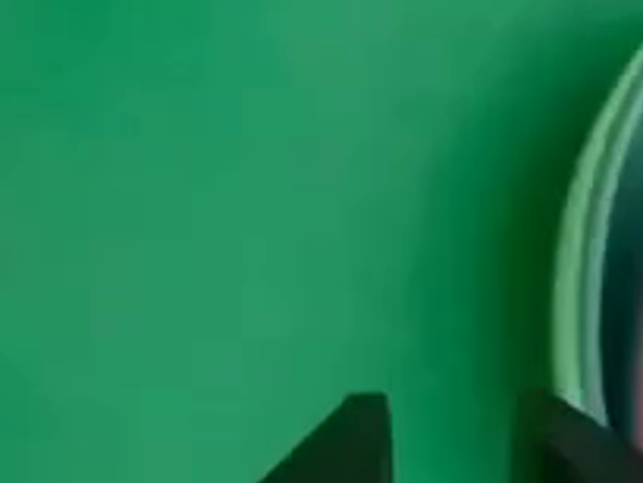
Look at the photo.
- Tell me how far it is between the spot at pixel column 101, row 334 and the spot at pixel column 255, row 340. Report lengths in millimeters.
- about 41 millimetres
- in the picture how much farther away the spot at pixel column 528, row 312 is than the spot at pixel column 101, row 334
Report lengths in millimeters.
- about 52 millimetres
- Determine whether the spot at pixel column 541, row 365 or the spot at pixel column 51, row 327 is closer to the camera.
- the spot at pixel column 51, row 327
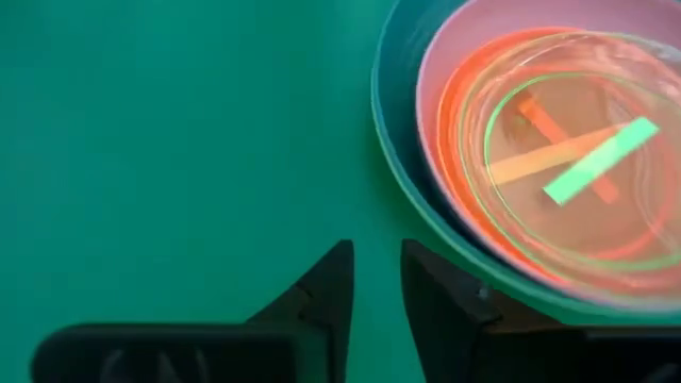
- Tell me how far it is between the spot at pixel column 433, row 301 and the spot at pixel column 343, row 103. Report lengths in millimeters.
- about 191 millimetres
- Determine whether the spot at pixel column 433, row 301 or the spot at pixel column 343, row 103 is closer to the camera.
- the spot at pixel column 433, row 301
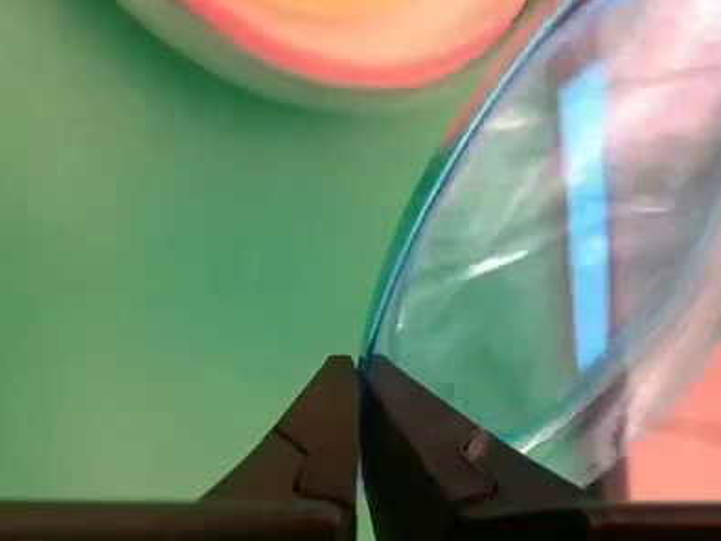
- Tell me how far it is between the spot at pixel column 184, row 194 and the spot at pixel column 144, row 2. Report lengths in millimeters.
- about 72 millimetres
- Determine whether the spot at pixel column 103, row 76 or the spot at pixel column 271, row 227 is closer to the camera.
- the spot at pixel column 103, row 76
